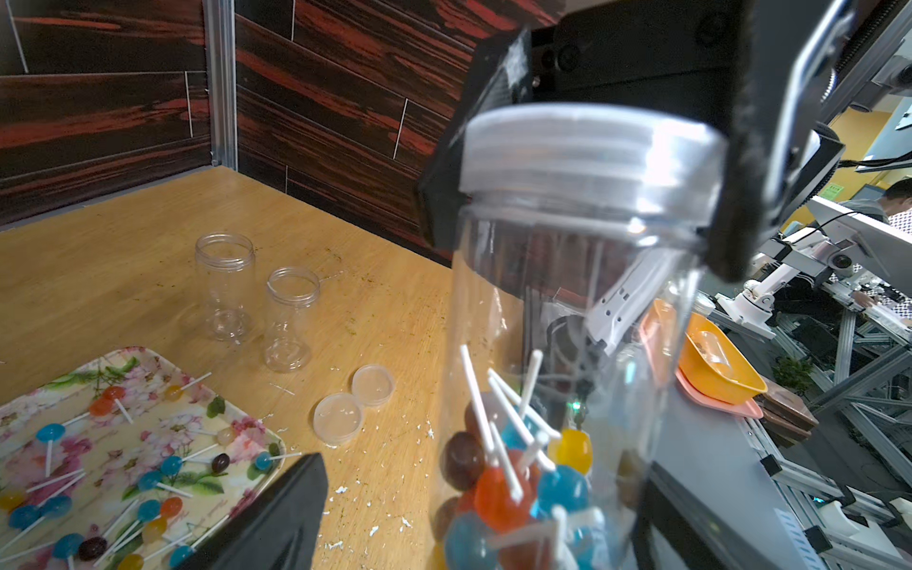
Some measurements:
Question: The flowered tray at (118, 450) is where the lid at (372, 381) needs to go. Does it have to move closer to the camera or farther from the camera?
Answer: closer

Question: Is 50 centimeters of forward travel too little to carry the fingertips to the point where they line up with the jar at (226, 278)?
Answer: no

Question: If the robot picked up the jar, would it need to carry it left or right to reach the lid?
Answer: right

Question: Down or up in the picture: which way must the jar go to end up at the flowered tray at (118, 450)?
Answer: down

Question: Does the lid need to move down or up in the image so that it reaches the jar?
Answer: up

